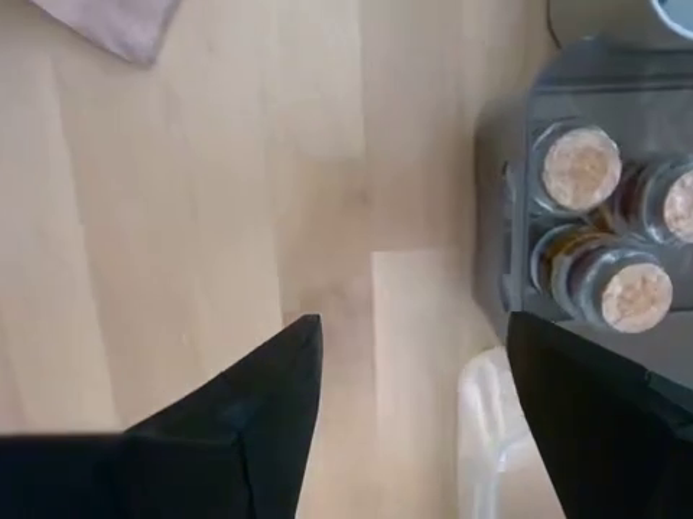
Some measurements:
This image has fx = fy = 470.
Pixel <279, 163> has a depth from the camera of 23.1 centimeters.
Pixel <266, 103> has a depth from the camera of 22.4 centimeters.
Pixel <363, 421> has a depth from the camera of 26.1 centimeters.
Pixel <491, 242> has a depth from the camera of 21.4 centimeters.
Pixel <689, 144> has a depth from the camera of 23.2 centimeters.
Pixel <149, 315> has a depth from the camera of 24.5 centimeters.
